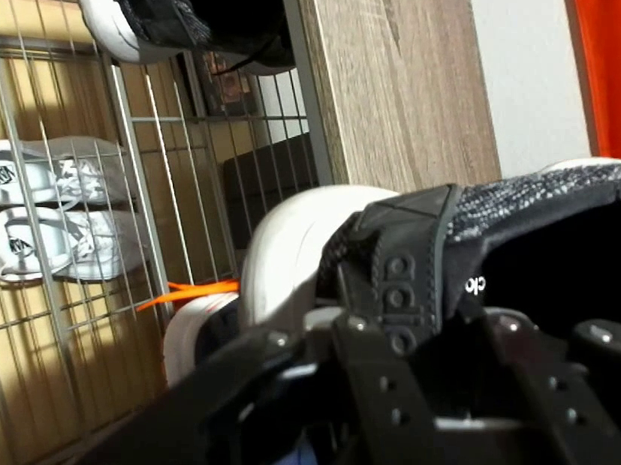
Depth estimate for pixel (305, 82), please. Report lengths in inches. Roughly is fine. 14 in.
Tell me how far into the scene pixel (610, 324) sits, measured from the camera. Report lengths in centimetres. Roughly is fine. 13 cm.
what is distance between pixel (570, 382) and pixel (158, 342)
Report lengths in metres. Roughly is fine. 0.94 m.
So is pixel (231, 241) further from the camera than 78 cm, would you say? Yes.
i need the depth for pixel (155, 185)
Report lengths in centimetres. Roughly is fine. 99 cm.
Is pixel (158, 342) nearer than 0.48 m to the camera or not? No.
